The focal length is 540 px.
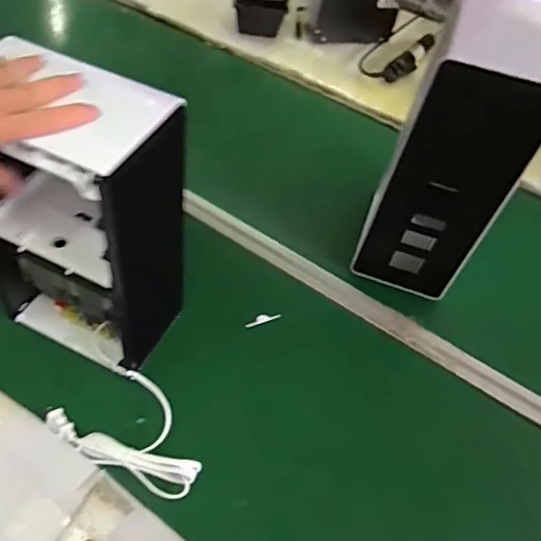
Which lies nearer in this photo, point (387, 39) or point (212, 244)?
point (212, 244)

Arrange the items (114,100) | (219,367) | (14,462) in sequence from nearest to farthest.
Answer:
(114,100) < (14,462) < (219,367)

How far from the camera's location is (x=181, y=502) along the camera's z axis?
0.66 meters

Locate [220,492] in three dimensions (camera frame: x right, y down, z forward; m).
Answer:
(-0.064, 0.286, 0.669)

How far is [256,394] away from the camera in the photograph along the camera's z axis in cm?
73.7

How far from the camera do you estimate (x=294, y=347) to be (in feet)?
2.49

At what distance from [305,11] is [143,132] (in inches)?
38.64

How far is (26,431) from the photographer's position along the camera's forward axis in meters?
0.60

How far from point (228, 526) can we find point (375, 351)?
0.30 metres

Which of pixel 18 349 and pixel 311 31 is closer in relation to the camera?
pixel 18 349

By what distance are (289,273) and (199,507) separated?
1.149ft

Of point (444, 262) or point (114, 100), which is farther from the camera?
point (444, 262)

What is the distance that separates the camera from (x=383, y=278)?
86.0cm

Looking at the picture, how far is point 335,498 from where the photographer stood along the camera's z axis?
67.9 cm

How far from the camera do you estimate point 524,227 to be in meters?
1.06

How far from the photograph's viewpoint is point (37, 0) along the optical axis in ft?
4.55

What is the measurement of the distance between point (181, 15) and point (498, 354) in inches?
40.43

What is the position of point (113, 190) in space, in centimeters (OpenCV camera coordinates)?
(-13.3, -6.7, 44.8)

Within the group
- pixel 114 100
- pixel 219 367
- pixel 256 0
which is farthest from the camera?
pixel 256 0

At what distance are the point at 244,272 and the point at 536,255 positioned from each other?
58.2 centimetres

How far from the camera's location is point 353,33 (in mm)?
1269

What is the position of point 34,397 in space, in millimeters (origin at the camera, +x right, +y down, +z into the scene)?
(-349, 188, 750)

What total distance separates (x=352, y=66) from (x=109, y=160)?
3.044 feet
